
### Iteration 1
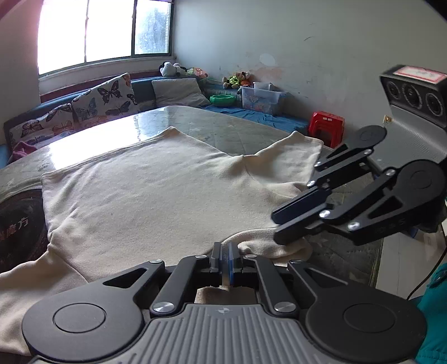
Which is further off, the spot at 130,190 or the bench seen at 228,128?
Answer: I'd go with the bench seen at 228,128.
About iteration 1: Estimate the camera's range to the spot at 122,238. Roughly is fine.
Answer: Around 182 millimeters.

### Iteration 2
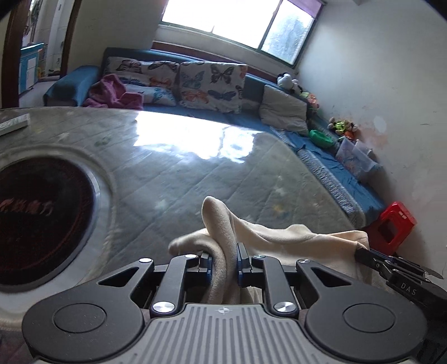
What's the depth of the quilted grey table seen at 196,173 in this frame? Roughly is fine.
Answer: It's about 357 millimeters away.
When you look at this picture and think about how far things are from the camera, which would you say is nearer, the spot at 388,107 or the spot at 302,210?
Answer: Closer: the spot at 302,210
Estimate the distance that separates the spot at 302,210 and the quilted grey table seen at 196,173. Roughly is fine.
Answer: About 215 millimeters, straight-line.
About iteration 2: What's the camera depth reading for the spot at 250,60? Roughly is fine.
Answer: Its depth is about 2364 millimeters.
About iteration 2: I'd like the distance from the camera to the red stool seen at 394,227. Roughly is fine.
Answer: The depth is 1337 millimeters.
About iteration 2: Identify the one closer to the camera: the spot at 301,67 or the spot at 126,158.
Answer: The spot at 126,158 is closer to the camera.
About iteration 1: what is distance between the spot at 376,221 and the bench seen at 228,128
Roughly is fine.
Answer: My estimate is 434 millimeters.
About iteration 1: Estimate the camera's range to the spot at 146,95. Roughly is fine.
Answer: It's 1902 millimeters away.
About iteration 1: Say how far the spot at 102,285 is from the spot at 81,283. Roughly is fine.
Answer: It's about 102 millimeters.
